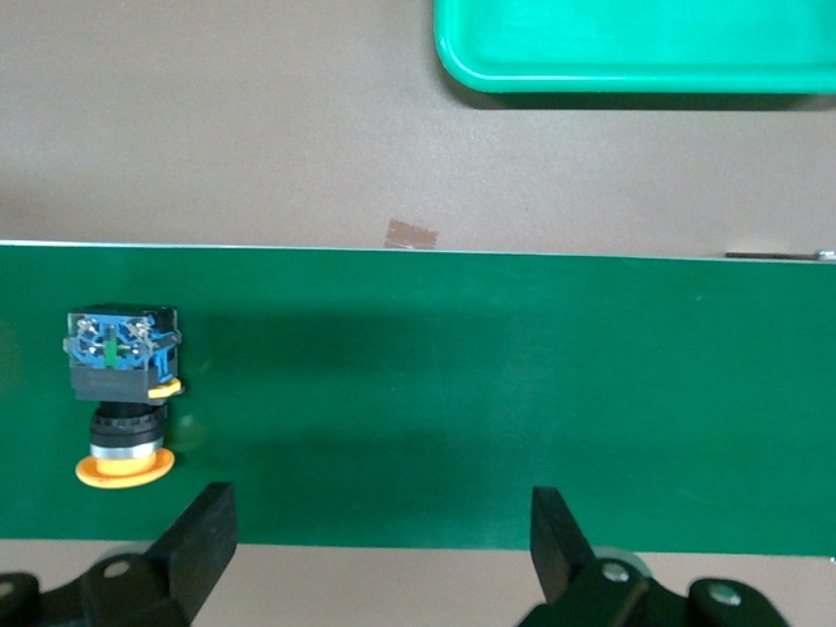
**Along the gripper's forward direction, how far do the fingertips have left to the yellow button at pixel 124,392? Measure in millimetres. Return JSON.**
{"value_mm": 60}

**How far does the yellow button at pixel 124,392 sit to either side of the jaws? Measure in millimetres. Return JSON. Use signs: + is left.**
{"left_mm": 119}

